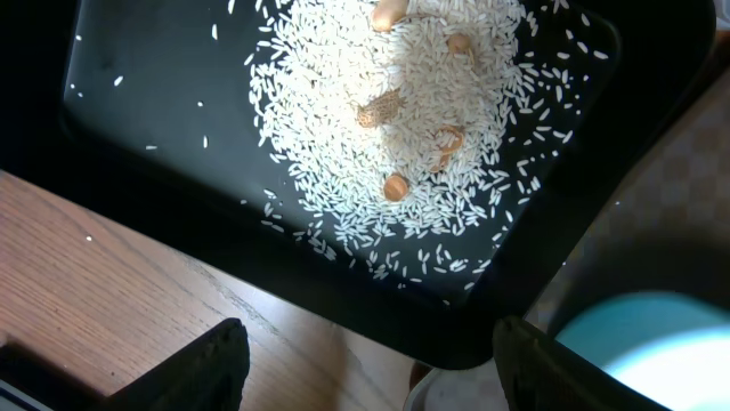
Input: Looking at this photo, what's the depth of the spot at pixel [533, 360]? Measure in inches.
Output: I'd estimate 2.9 in.
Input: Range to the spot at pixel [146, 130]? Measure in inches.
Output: 7.8 in or so.
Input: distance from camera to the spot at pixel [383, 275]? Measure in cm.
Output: I'd say 21.2 cm.
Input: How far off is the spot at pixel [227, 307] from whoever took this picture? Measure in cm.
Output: Approximately 23.1 cm.
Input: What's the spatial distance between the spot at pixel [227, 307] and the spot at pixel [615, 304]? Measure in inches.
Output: Looks like 8.9 in.
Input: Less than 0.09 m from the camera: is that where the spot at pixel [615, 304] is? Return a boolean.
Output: false
